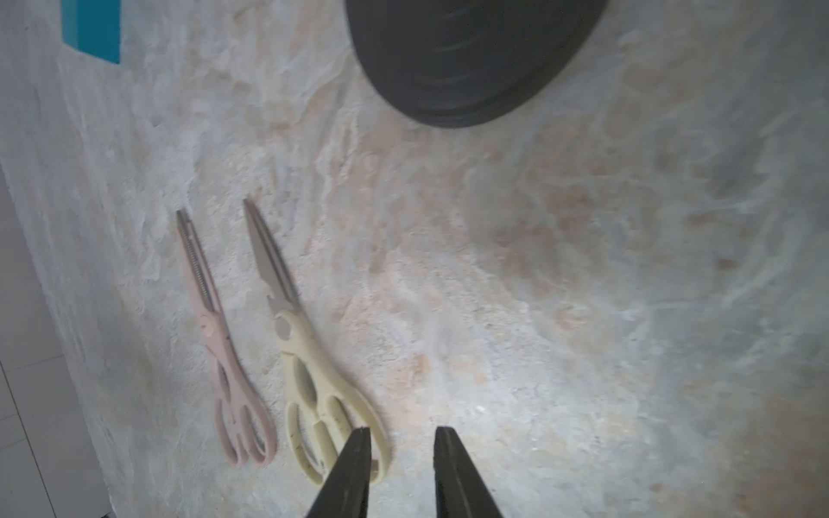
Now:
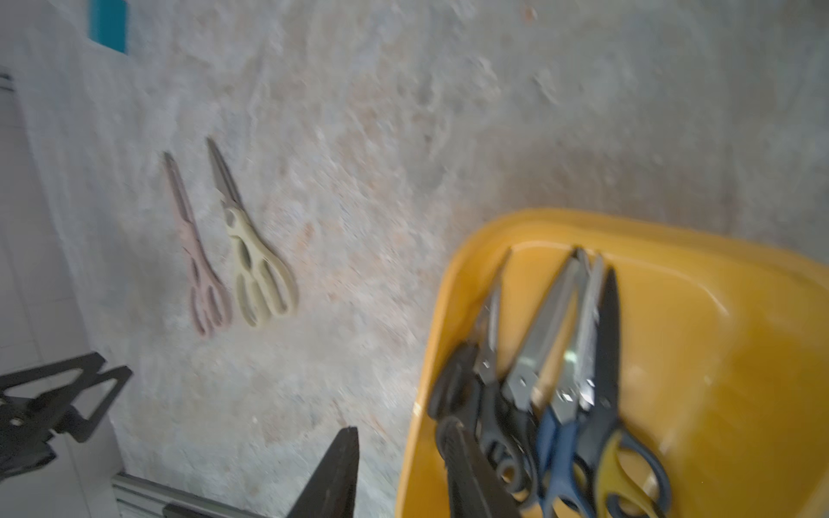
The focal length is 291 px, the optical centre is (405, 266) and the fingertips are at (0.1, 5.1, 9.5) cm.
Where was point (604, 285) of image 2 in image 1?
out of view
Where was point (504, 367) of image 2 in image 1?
out of view
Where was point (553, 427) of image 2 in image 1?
out of view
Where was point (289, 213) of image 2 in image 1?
[384, 333]
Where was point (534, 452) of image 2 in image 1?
out of view
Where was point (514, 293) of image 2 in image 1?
out of view
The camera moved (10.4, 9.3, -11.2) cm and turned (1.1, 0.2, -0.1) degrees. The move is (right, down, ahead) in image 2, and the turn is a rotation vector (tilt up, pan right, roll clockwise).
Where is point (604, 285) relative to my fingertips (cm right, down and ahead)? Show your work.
Match in image 1: out of view, so can't triangulate
Depth ≈ 17.9 cm
Right of the camera = (x − centre x) × depth ÷ focal length = (604 − 405) × 17.9 ÷ 291 = 12.2 cm
Down from the camera = (y − centre y) × depth ÷ focal length = (285 − 266) × 17.9 ÷ 291 = 1.2 cm
Offset = (right, down, depth) − fingertips = (12.2, 1.2, 17.9) − (0.1, 5.1, 9.5) = (12.1, -3.9, 8.4) cm
Would the fingertips close on that exact spot? no
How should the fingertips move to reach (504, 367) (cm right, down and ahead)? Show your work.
Match in image 1: out of view, so can't triangulate
Depth ≈ 20.9 cm
Right of the camera ≈ 7.1 cm
Down from the camera ≈ 6.7 cm
Offset = (right, down, depth) − fingertips = (7.1, 6.7, 20.9) − (0.1, 5.1, 9.5) = (7.0, 1.6, 11.4) cm
Would the fingertips close on that exact spot? no
